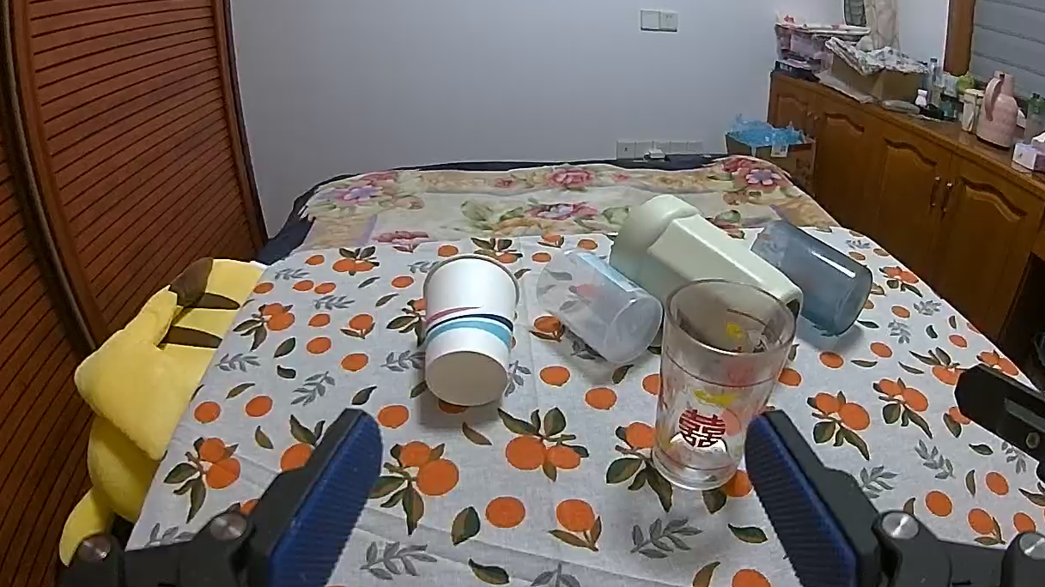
[INFO] the yellow plush toy @ (138, 384) range from camera: 40.1cm
[INFO] the white paper cup @ (472, 294) real width: 5.6cm
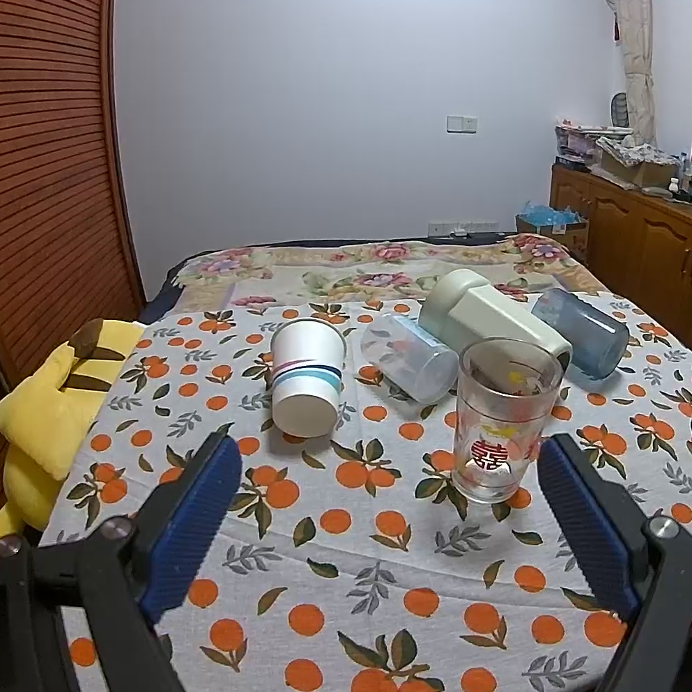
[INFO] the white paper cup @ (308, 348) range from camera: 34.5cm
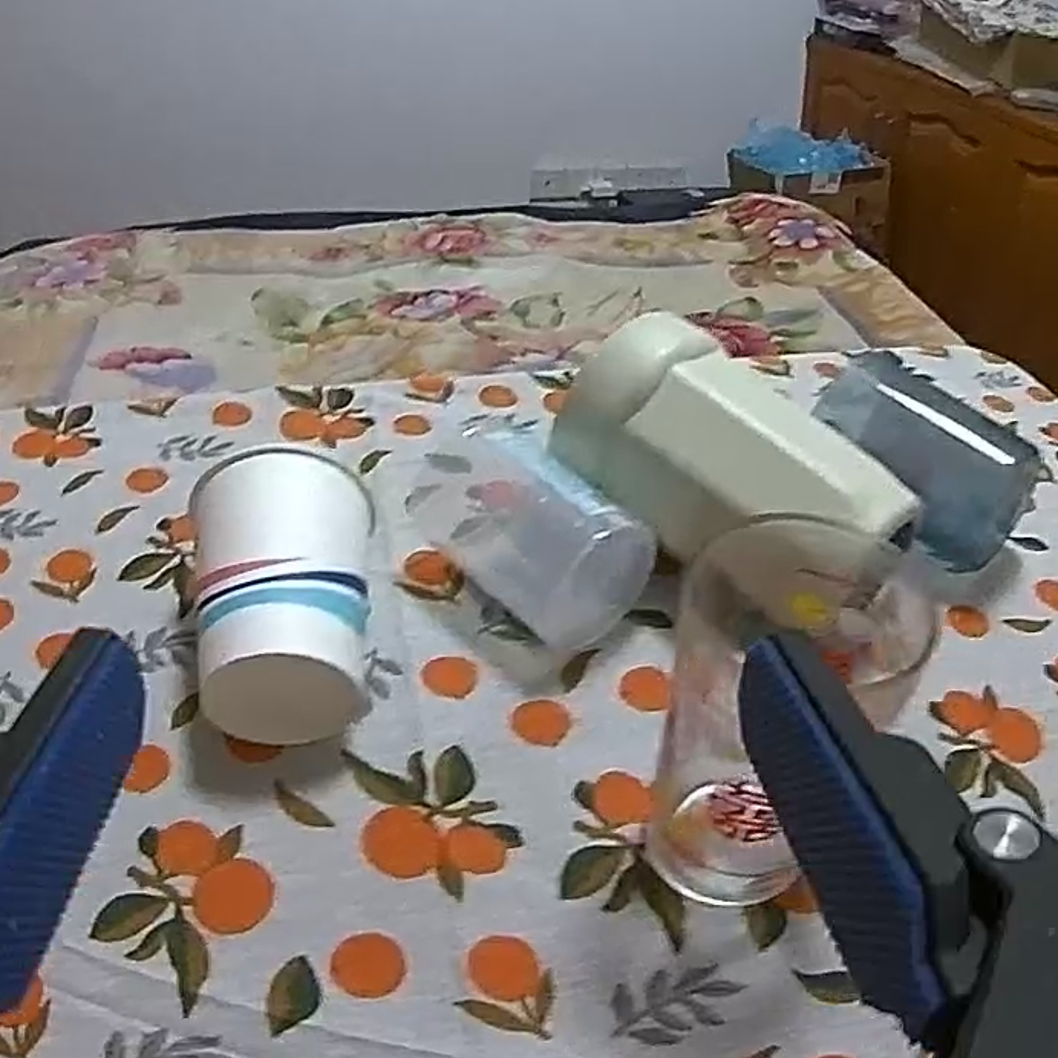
[INFO] the white paper cup @ (280, 576) range from camera: 28.6cm
